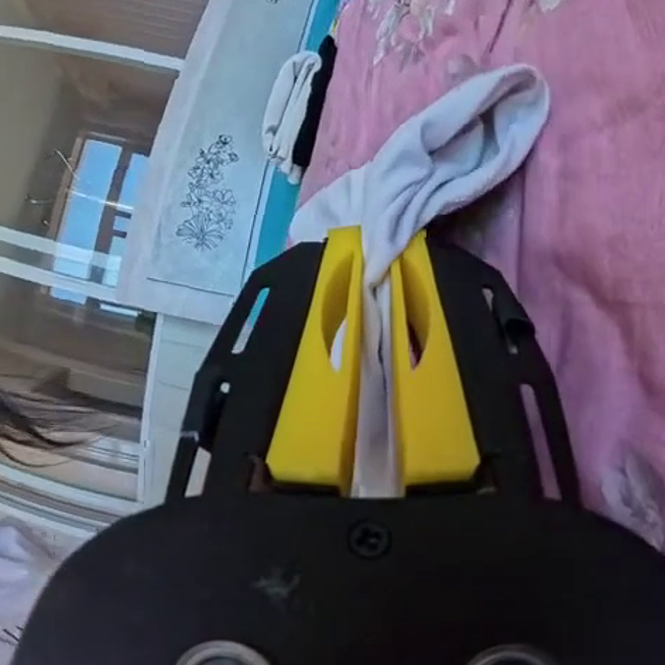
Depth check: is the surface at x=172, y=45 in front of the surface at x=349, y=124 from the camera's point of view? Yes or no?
No.

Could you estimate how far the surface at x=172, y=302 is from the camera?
Approximately 1223mm.

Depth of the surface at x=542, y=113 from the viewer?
Approximately 120mm.

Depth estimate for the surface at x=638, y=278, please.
Approximately 88mm.

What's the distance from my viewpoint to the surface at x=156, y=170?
Approximately 1179mm.

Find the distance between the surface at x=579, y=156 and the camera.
Approximately 109mm.

